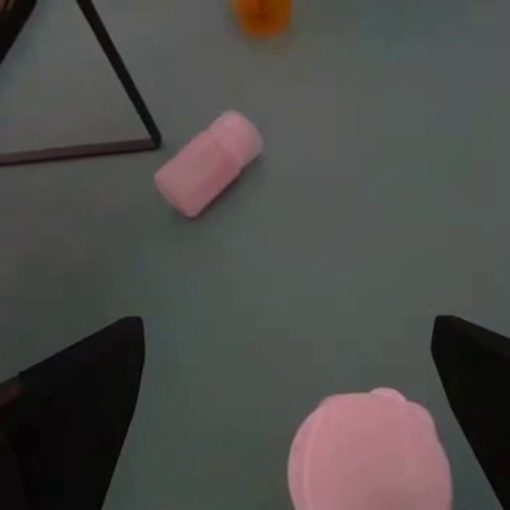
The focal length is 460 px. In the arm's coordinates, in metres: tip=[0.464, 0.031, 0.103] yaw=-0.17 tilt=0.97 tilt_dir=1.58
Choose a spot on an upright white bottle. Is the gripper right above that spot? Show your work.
Upright white bottle: at (371, 452)
Where the gripper would land: (338, 440)
Offset right in the picture ~ 0.014 m
Offset up in the picture ~ -0.022 m
Picture right, in the arm's axes = (cos(yaw), sin(yaw)) = (cos(-0.17), sin(-0.17)) = (0.986, -0.169)
Picture up, in the arm's axes = (-sin(yaw), cos(yaw)) = (0.169, 0.986)
Move = offset right * picture right + offset up * picture up = 0.014 * (0.986, -0.169) + (-0.022) * (0.169, 0.986) = (0.010, -0.024) m
Goal = tip + move = (0.464, 0.031) + (0.010, -0.024) = (0.474, 0.007) m
Distance to move = sqrt(0.010**2 + (-0.024)**2) = 0.026 m
Lined up (within 0.02 m)? 0.026 >= 0.02, so no
